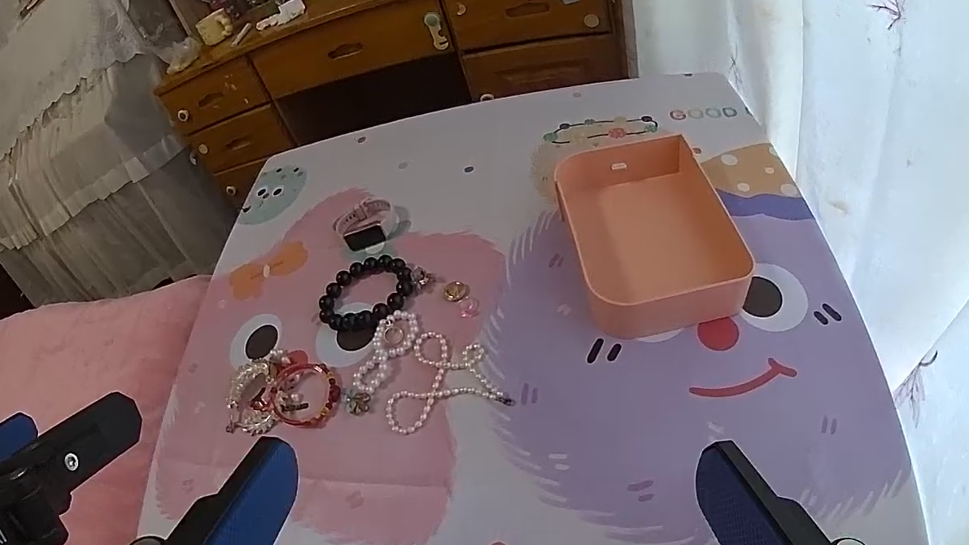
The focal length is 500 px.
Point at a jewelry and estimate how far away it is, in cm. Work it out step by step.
Pixel: (408, 277)
Edge pixels: (332, 328), (400, 258)
Size in the image = sqrt((400 - 332)^2 + (328 - 258)^2) = 98 px
Physical size: about 9.8 cm
Distance from the camera = focal length * physical size / size in the image = 500 * 9.8 / 98 = 50.0 cm
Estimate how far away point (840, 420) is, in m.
0.310
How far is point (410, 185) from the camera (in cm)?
59.4
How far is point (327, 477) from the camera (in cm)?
38.3
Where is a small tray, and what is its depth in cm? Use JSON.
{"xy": [666, 259], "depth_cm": 43.7}
